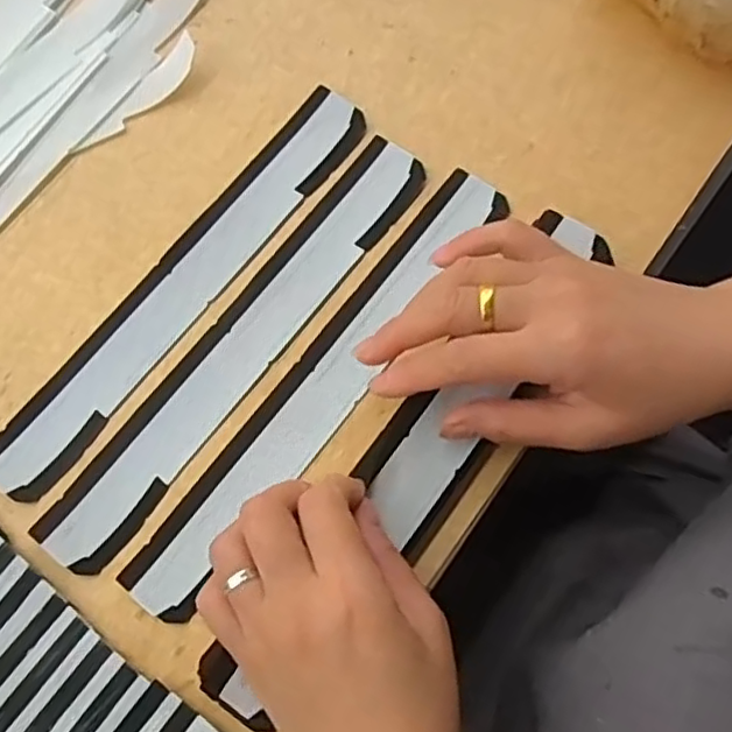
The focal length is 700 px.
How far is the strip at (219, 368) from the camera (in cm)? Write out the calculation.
Endpoints: (412, 158), (61, 564)
True size ≈ 25.9 cm
Size in the image = √((412 − 61)² + (564 − 158)²) = 537 px
Depth = focal length × true size ÷ size in the image = 700 × 25.9 ÷ 537 = 33.8 cm
